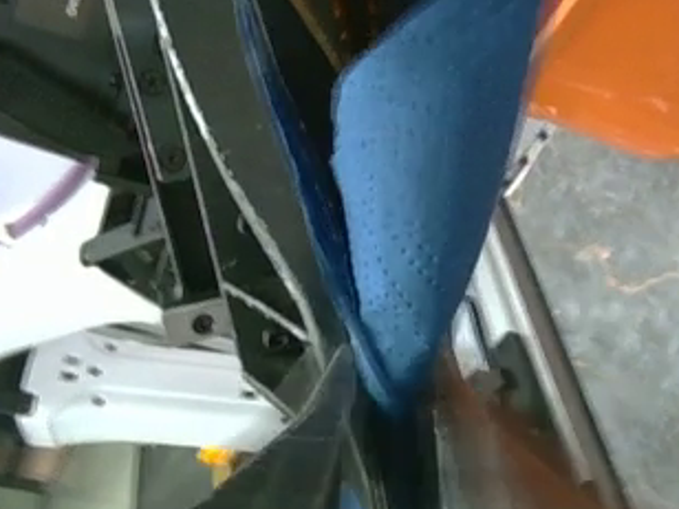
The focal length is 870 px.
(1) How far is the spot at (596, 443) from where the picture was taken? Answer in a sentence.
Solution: Relative to the camera, the spot at (596, 443) sits at a depth of 551 millimeters.
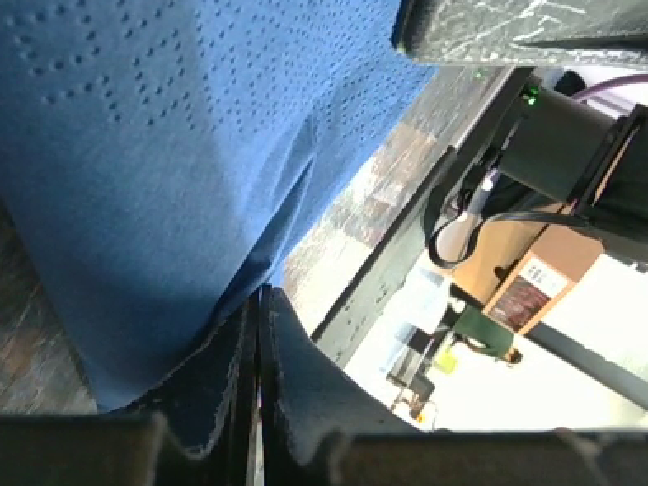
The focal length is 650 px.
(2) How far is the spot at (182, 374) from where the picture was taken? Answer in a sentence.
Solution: Relative to the camera, the spot at (182, 374) sits at a depth of 95 millimeters.
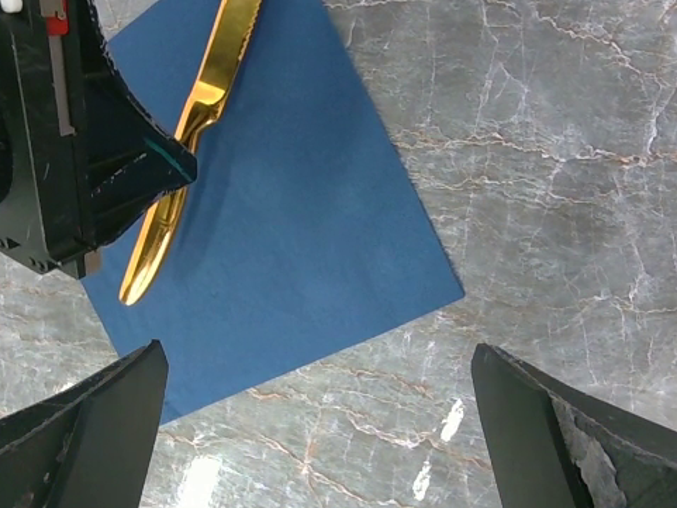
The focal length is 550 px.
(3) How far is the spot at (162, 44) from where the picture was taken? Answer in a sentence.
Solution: Relative to the camera, the spot at (162, 44) sits at a depth of 287 millimeters.
